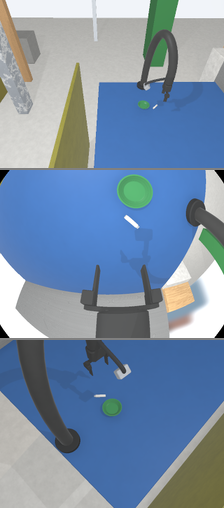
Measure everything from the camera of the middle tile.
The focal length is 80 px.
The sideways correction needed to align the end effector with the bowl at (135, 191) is 3 centimeters right.
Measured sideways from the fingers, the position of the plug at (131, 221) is 3 centimeters right.
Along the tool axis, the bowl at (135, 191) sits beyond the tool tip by 12 centimeters.
